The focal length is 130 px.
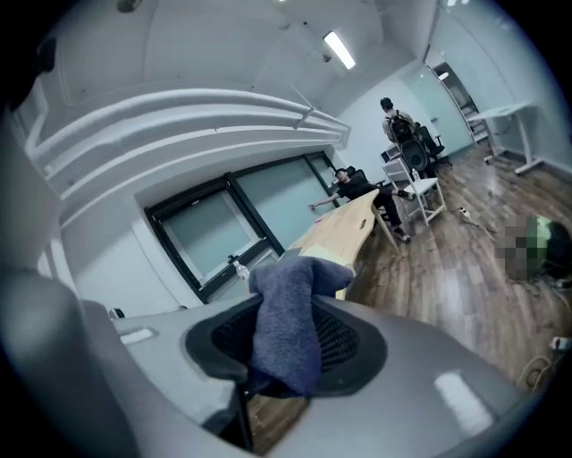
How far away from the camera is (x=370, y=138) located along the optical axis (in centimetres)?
280.1

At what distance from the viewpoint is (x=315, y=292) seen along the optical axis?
0.322ft

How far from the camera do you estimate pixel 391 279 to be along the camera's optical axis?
1065 millimetres

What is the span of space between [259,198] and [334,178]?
2.241 metres

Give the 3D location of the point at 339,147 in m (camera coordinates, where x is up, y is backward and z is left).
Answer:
(2.265, -3.301, -1.464)

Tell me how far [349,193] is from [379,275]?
1357 millimetres

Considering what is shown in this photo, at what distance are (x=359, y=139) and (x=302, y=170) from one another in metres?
2.154

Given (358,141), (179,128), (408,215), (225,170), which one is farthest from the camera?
(358,141)

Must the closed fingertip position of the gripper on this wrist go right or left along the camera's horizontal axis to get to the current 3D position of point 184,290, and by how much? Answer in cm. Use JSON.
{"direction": "left", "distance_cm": 65.8}

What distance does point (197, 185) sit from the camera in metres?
1.217

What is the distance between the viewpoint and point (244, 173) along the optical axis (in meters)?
1.637

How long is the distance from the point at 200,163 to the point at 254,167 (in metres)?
0.838

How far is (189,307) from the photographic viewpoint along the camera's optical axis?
2.287 feet

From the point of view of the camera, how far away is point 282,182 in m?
2.048

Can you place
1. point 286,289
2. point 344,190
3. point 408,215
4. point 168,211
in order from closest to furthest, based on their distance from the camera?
1. point 286,289
2. point 168,211
3. point 408,215
4. point 344,190

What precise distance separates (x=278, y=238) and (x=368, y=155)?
3.359 m

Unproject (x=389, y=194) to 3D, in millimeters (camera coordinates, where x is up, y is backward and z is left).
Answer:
(400, -1349, -1211)

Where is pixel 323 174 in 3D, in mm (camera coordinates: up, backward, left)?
(1198, -2856, -816)

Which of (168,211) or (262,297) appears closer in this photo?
(262,297)

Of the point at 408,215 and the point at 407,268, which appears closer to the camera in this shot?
the point at 407,268

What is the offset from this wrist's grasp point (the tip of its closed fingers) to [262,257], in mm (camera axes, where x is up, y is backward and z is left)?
(-265, -1355, 262)

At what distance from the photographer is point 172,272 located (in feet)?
2.313

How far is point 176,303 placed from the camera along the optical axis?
2.154ft

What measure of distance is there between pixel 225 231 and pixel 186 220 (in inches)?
16.03

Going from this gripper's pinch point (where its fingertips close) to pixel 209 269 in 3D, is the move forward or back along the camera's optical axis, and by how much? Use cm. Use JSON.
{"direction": "forward", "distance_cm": 104.0}

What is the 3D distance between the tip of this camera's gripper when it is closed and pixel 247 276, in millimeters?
757

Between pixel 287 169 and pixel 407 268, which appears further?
pixel 287 169
